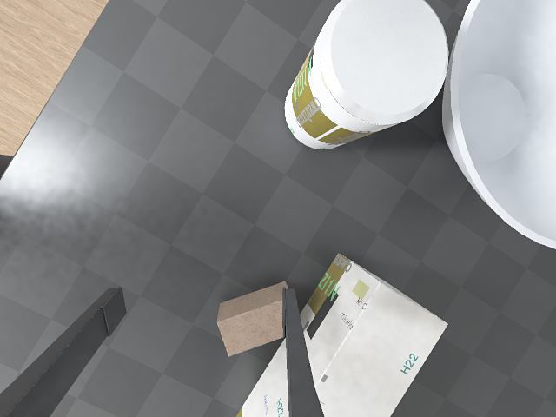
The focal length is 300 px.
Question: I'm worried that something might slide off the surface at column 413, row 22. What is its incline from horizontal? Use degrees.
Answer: 0

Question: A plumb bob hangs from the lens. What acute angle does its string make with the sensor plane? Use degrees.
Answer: 81

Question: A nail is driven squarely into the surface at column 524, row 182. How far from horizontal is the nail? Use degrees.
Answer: 35

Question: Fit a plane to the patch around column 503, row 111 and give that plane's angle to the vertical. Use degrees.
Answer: 90

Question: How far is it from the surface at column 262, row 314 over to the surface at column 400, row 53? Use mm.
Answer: 192

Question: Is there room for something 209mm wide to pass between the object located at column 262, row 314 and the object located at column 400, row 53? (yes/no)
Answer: no

